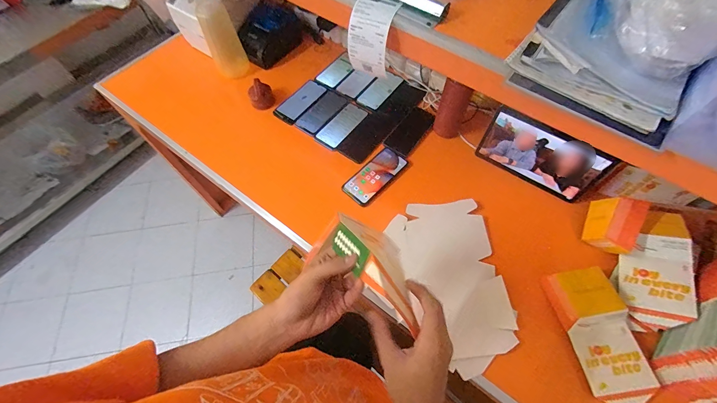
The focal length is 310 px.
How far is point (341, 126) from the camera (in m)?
0.859
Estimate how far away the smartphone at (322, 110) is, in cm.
89.2
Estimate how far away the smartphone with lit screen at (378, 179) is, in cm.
79.2
